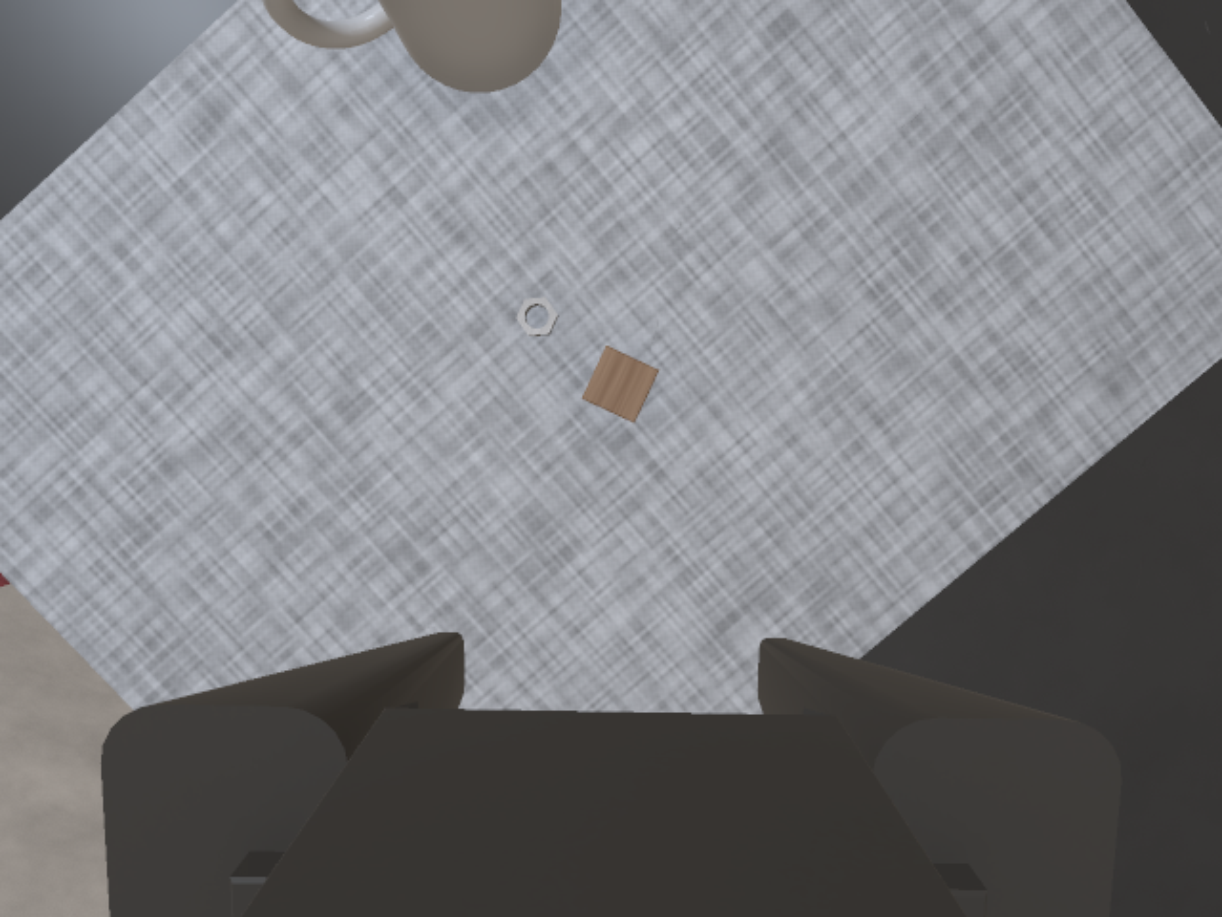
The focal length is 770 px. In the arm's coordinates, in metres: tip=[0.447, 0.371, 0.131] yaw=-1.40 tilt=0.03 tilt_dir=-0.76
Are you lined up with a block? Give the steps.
Block: at (619, 384)
Going straight down, the gripper lands at: (604, 521)
Gap right in the picture ≈ 0.006 m
Gap up in the picture ≈ 0.064 m
Picture right, in the arm's axes = (cos(yaw), sin(yaw)) = (cos(-1.40), sin(-1.40)) = (0.170, -0.985)
Picture up, in the arm's axes = (-sin(yaw), cos(yaw)) = (0.985, 0.170)
Move = gap right × picture right + gap up × picture up = 0.006 × (0.170, -0.985) + 0.064 × (0.985, 0.170) = (0.064, 0.005) m
New position = tip + move = (0.447, 0.371) + (0.064, 0.005) = (0.511, 0.376) m
Length of the move = √(0.064² + 0.005²) = 0.064 m
Lined up (within 0.02 m)? 0.064 ≥ 0.02, so no
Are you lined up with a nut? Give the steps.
Nut: at (524, 316)
Going straight down, the gripper lands at: (604, 521)
Gap right in the picture ≈ -0.037 m
Gap up in the picture ≈ 0.094 m
Picture right, in the arm's axes = (cos(yaw), sin(yaw)) = (cos(-1.40), sin(-1.40)) = (0.170, -0.985)
Picture up, in the arm's axes = (-sin(yaw), cos(yaw)) = (0.985, 0.170)
Move = gap right × picture right + gap up × picture up = -0.037 × (0.170, -0.985) + 0.094 × (0.985, 0.170) = (0.086, 0.052) m
New position = tip + move = (0.447, 0.371) + (0.086, 0.052) = (0.533, 0.423) m
Length of the move = √(0.086² + 0.052²) = 0.100 m
Lined up (within 0.02 m)? 0.100 ≥ 0.02, so no
